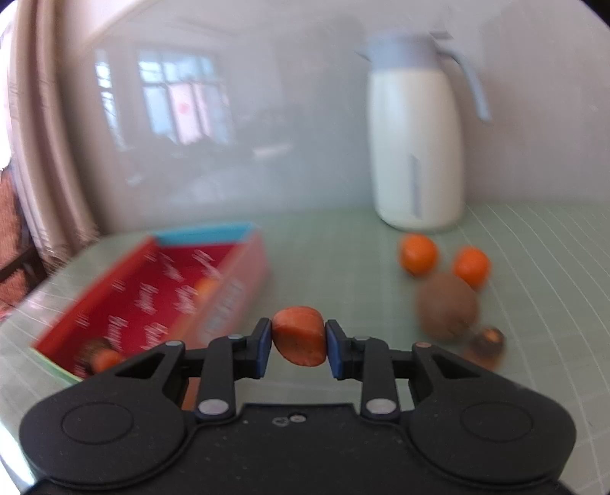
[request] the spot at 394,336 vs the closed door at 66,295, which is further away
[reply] This image doesn't seem to have a closed door in it.
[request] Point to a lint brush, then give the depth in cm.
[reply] I don't see a lint brush.
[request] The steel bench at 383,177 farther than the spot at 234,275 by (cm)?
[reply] No steel bench in view, so I can't say.
